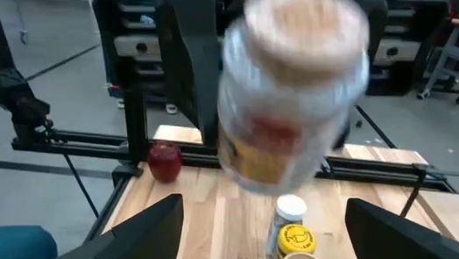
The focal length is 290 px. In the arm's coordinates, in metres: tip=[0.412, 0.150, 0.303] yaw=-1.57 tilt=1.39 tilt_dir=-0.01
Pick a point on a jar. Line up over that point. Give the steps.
Jar: at (295, 97)
Going straight down, the gripper lands at: (266, 208)
Offset right in the picture: about 0.000 m
Offset up in the picture: about -0.019 m (measured in the arm's xy plane; from this camera angle, the point appears above the landing spot)
Picture right, in the arm's axes = (cos(yaw), sin(yaw)) = (cos(-1.57), sin(-1.57)) = (0.001, -1.000)
Picture up, in the arm's axes = (-sin(yaw), cos(yaw)) = (1.000, 0.001)
Move = offset right * picture right + offset up * picture up = 0.000 * (0.001, -1.000) + (-0.019) * (1.000, 0.001) = (-0.019, 0.000) m
Target = tip + move = (0.412, 0.150) + (-0.019, 0.000) = (0.393, 0.150) m
Distance to move = sqrt((-0.019)^2 + 0.000^2) = 0.019 m
Lined up before moving (within 0.02 m)? 0.019 < 0.02, so yes
